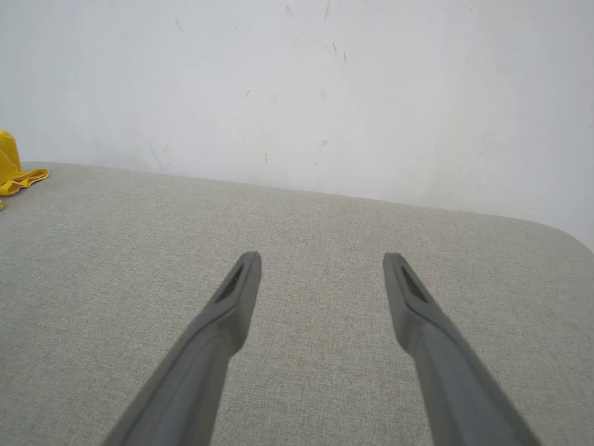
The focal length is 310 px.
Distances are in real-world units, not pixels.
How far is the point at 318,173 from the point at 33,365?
51.1cm

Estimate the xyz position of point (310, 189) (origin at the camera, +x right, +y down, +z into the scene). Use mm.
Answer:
(29, -72, 661)

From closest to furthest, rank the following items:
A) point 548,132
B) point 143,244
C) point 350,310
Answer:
point 350,310 < point 143,244 < point 548,132

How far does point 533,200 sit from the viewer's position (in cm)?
55.5

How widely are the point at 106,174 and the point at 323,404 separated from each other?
1.708 ft

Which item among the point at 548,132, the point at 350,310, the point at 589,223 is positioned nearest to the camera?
the point at 350,310

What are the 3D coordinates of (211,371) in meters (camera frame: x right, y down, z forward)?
(-0.019, 0.034, 0.071)

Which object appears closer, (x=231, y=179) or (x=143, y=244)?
(x=143, y=244)

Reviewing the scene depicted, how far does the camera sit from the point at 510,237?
1.334 feet

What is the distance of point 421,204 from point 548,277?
0.998ft

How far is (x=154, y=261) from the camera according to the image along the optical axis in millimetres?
332

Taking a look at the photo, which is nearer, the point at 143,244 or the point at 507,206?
the point at 143,244

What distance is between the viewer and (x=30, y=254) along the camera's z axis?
13.53 inches

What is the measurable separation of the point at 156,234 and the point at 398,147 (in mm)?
435

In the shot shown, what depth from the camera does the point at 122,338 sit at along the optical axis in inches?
10.25

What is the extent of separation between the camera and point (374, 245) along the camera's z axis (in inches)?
14.42

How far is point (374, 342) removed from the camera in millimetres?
255

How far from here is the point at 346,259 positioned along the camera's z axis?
0.34m

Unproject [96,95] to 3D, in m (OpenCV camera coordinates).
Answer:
(-0.418, -0.267, 0.661)

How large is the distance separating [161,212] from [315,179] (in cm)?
32.5

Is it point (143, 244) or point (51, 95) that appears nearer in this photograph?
point (143, 244)

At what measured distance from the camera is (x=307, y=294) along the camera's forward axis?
0.972 feet

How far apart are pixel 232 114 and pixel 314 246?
0.38 metres
